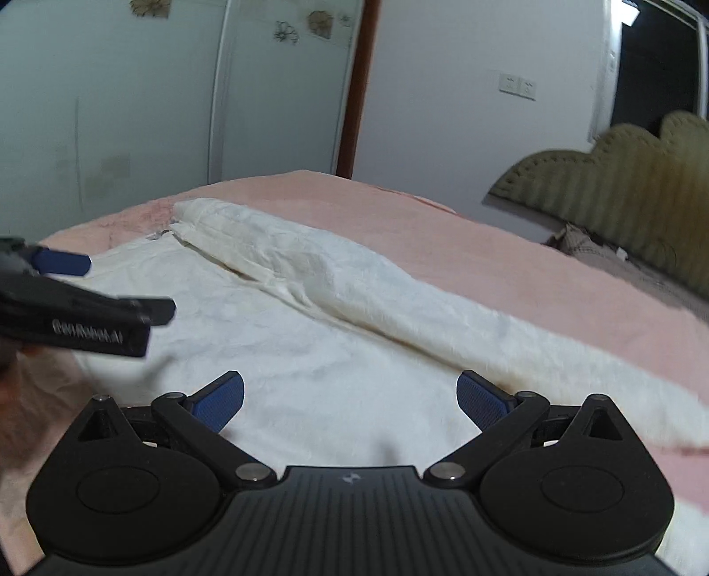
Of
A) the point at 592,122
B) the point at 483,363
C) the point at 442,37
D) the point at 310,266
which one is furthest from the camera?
the point at 442,37

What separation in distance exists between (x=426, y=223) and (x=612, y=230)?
3.582 feet

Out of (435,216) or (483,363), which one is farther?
(435,216)

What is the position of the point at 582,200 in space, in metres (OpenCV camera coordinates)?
(0.993, -0.430, 1.130)

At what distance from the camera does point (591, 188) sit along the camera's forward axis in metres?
1.088

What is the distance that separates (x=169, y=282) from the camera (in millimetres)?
335

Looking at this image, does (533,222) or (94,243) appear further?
(533,222)

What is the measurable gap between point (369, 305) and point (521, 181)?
1.299m

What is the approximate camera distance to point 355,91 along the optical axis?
1514 millimetres

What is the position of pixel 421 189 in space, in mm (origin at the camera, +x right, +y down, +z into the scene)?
(350, -560, 1587)

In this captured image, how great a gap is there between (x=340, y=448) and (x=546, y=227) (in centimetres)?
146.3

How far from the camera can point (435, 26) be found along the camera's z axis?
118.3 cm

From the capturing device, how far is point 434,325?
0.960 ft

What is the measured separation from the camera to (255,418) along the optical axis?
215 millimetres

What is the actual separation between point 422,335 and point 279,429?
14.8 centimetres

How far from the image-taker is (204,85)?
0.831m

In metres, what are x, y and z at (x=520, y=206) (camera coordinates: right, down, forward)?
(0.766, -0.429, 1.333)

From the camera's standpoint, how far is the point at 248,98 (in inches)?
39.96

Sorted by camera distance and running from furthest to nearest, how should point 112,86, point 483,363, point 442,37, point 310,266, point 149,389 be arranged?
1. point 442,37
2. point 112,86
3. point 310,266
4. point 483,363
5. point 149,389

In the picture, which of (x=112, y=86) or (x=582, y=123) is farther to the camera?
(x=582, y=123)

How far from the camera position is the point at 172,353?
25.0 cm

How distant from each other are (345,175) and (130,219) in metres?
1.459

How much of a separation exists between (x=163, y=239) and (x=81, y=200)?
0.574 metres
